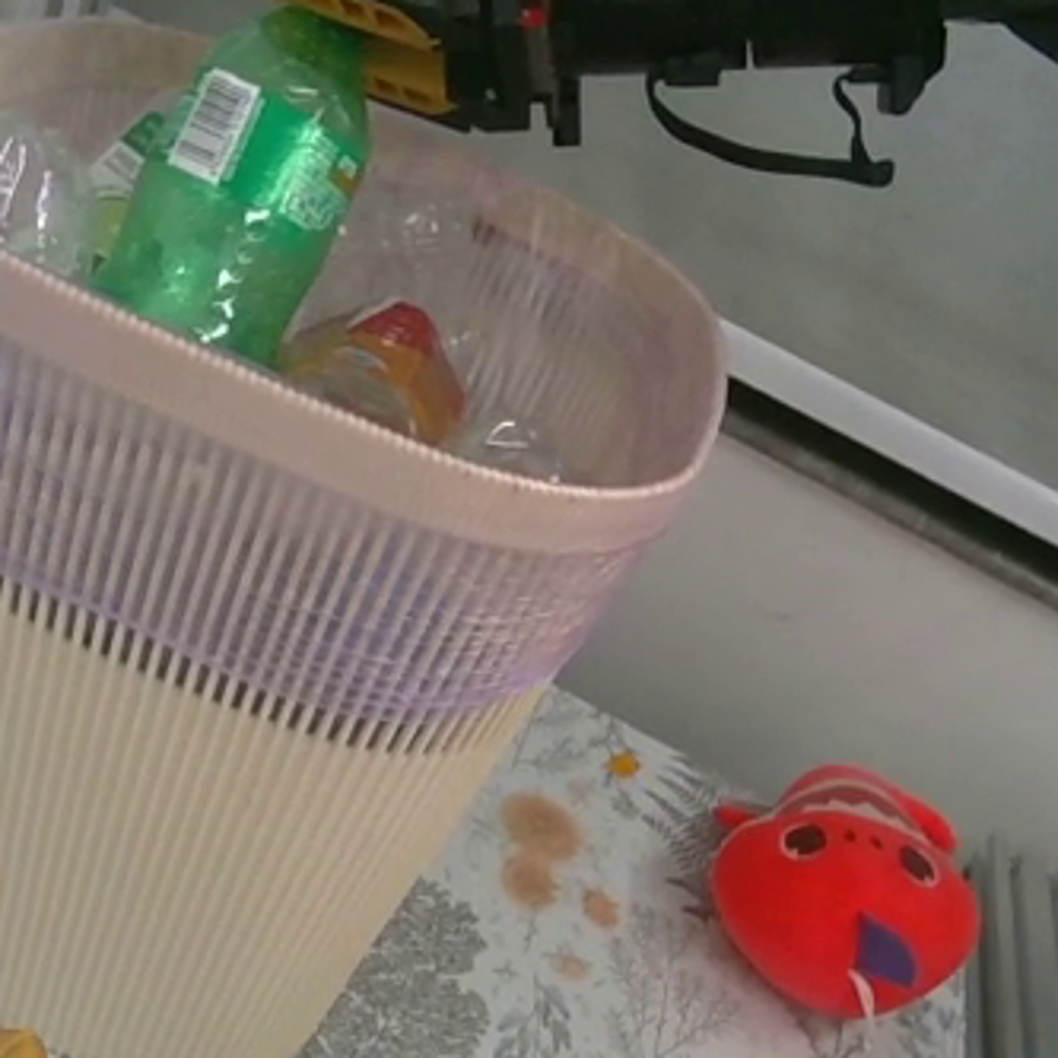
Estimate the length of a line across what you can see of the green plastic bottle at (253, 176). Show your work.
True size ≈ 5.7 cm
Edge pixels: (161, 134), (343, 217)
Size in pixels = √((343 - 161)² + (217 - 134)²) = 200 px
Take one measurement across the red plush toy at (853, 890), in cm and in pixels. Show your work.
True size ≈ 11.7 cm
Edge pixels: (728, 932), (951, 858)
Size in pixels = √((951 - 728)² + (932 - 858)²) = 235 px
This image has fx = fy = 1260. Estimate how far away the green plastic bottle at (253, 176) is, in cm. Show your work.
Distance = focal length · true size / size in pixels = 1260 · 5.7 / 200 = 35.9 cm
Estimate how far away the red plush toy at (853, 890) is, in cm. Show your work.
Distance = focal length · true size / size in pixels = 1260 · 11.7 / 235 = 62.7 cm
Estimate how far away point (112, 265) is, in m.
0.372
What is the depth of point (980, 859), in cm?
82.4
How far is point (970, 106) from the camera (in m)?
0.659
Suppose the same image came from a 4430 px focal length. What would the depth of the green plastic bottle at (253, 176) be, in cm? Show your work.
Distance = focal length · true size / size in pixels = 4430 · 5.7 / 200 = 126.3 cm
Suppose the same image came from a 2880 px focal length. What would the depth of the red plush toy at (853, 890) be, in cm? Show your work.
Distance = focal length · true size / size in pixels = 2880 · 11.7 / 235 = 143.4 cm
